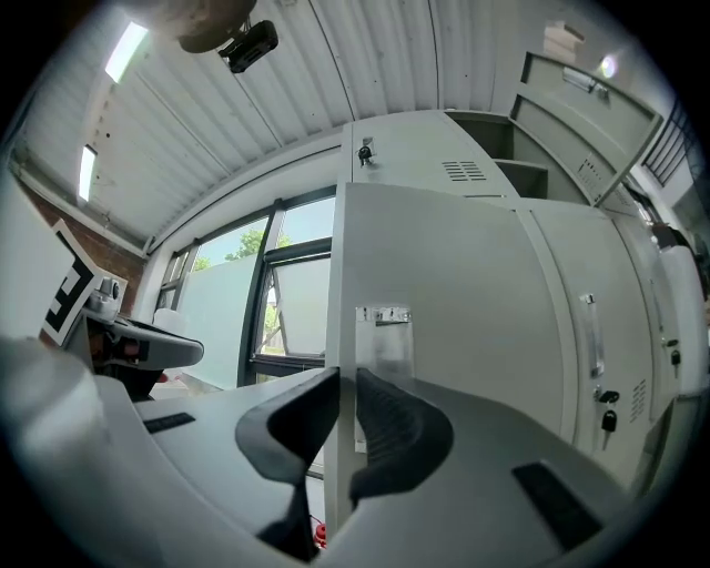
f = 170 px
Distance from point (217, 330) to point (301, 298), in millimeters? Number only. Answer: 852
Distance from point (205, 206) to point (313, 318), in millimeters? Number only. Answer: 1905
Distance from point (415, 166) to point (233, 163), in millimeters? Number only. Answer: 1945
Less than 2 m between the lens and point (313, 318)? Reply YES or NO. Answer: YES
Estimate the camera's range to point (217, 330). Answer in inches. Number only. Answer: 47.9
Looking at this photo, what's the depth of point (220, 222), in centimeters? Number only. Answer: 163.9
